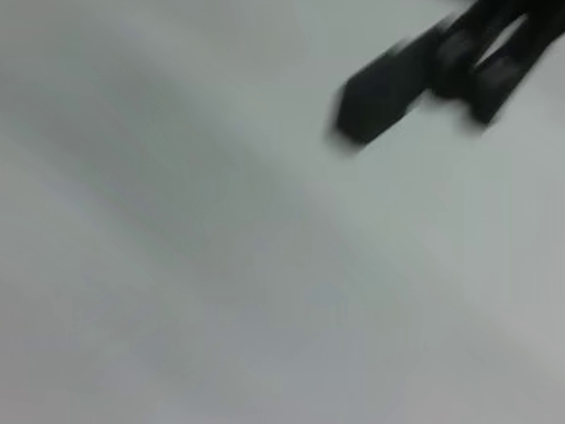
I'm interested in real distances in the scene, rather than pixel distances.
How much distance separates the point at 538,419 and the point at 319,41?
17.9cm

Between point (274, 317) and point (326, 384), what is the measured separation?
28 mm

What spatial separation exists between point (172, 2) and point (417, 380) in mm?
178

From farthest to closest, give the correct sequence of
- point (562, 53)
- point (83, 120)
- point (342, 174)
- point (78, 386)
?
point (562, 53)
point (342, 174)
point (83, 120)
point (78, 386)

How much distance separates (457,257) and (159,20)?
0.15 meters

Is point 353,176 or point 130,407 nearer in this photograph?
point 130,407

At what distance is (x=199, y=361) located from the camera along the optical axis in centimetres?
36.8

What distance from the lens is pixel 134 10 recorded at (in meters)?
0.45

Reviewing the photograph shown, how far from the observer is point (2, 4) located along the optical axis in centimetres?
41.8

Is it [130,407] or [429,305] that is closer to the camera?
[130,407]

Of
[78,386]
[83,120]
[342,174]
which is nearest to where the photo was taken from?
[78,386]

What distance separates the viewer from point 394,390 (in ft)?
1.33

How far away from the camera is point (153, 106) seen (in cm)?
42.6

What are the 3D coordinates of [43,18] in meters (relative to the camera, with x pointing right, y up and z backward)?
(-0.088, 0.071, -0.425)

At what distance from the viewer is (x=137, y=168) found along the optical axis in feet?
1.32

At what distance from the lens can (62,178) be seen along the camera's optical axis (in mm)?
383

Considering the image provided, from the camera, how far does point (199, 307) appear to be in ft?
1.25

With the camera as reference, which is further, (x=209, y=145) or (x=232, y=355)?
(x=209, y=145)

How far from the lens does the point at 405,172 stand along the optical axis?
479 millimetres

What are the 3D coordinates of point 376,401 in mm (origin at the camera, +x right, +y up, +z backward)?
(31, -63, -398)

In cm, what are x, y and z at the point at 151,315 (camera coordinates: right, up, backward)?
(-4.1, -3.3, -36.9)

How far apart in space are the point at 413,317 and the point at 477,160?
0.10 metres

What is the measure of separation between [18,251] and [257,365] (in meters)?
0.09
